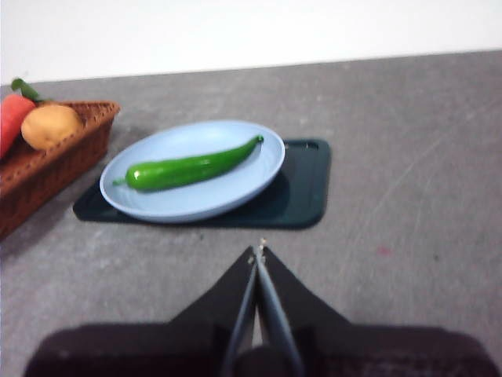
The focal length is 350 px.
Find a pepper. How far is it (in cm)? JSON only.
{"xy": [162, 174], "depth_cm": 37.1}
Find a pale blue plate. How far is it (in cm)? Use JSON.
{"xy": [205, 199], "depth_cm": 36.5}
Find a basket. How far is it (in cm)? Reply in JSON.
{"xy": [34, 176], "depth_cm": 36.6}
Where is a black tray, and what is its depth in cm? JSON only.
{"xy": [292, 203], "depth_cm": 34.6}
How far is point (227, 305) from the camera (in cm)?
8.6
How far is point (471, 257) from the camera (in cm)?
26.8
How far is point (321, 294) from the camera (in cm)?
26.0
